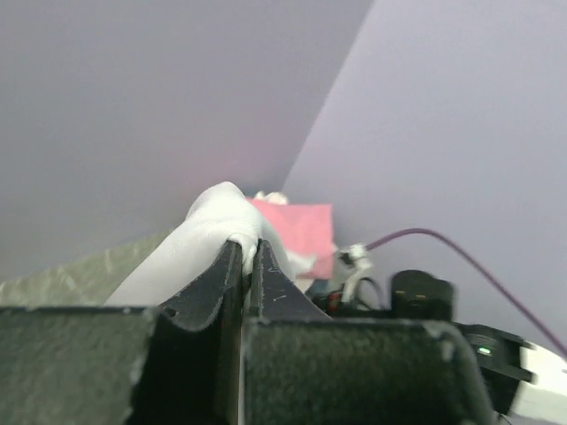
Distance between end-effector fingertips and the white cloth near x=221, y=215?
2 cm
